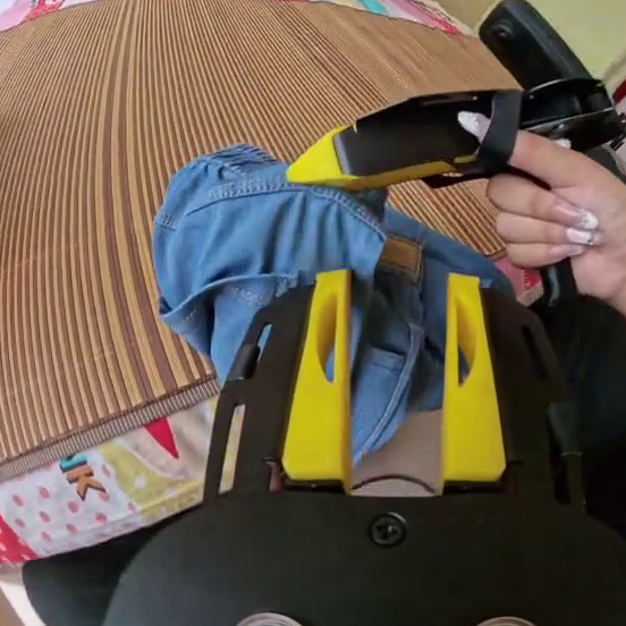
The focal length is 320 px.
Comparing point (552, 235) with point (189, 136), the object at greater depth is point (189, 136).
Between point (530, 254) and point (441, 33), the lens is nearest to point (530, 254).
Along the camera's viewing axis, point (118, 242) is 25.9 cm out.
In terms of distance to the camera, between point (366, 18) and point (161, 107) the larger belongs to point (366, 18).
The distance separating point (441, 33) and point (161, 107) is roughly 96.4 cm.
